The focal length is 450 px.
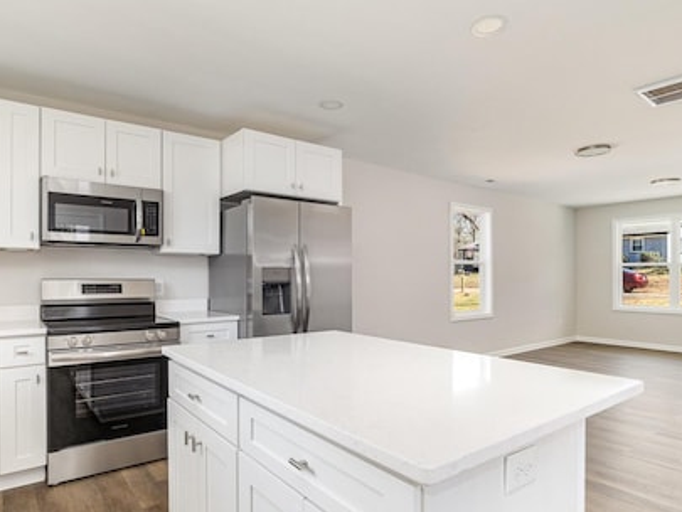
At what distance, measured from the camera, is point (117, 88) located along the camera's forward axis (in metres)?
2.94

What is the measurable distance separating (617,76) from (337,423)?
2929 mm

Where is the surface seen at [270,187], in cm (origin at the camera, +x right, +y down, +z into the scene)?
(-55, -52, 346)

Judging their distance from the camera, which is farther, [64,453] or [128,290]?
[128,290]

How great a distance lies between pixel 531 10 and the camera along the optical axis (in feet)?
7.07

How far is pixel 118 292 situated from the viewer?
3.16 meters

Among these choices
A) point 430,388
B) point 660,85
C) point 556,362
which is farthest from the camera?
point 556,362

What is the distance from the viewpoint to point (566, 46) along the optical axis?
2.48 m

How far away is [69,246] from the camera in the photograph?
10.0 ft

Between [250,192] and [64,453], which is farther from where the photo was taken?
[250,192]

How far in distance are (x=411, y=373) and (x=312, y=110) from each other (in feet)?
7.95

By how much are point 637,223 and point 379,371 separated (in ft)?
25.7

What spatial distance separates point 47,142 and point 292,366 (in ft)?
7.79

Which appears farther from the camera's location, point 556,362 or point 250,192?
point 556,362

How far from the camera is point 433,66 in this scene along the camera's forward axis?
8.88 feet

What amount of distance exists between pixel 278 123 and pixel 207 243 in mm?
1137

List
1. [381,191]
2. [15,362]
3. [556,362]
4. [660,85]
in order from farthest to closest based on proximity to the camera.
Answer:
1. [556,362]
2. [381,191]
3. [660,85]
4. [15,362]

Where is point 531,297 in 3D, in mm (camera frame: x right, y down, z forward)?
(3035, 668, 7322)

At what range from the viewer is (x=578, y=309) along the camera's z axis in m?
8.30

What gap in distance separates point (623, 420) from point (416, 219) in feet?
9.54

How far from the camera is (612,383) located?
140cm

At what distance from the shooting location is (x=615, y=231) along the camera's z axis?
787cm

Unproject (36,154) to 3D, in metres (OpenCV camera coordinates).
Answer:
(-1.94, -0.65, 2.78)
